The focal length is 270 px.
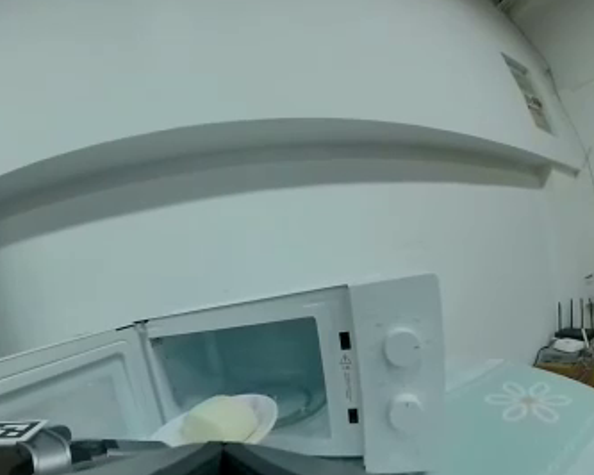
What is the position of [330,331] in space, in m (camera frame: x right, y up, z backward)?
(0.045, -0.114, -0.328)

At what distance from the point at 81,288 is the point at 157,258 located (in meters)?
0.256

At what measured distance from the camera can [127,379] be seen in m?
0.322

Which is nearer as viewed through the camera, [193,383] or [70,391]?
[70,391]

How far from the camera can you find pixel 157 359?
1.249 ft

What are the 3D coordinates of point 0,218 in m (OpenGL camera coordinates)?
(-0.911, 0.126, -0.550)

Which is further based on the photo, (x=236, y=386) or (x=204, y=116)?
(x=204, y=116)

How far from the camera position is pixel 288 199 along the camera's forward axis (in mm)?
939

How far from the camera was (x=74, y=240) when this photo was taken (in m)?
0.640

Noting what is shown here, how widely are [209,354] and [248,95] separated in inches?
29.12

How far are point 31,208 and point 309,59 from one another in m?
1.036

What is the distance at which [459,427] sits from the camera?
0.353 metres

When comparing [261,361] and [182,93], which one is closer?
[261,361]

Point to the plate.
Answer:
(264,411)

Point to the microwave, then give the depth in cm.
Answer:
(363, 354), 28.7 cm

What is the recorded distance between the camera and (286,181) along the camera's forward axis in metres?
0.951

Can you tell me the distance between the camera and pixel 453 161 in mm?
1339

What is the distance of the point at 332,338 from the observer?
0.326 metres

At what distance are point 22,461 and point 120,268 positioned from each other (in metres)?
0.694
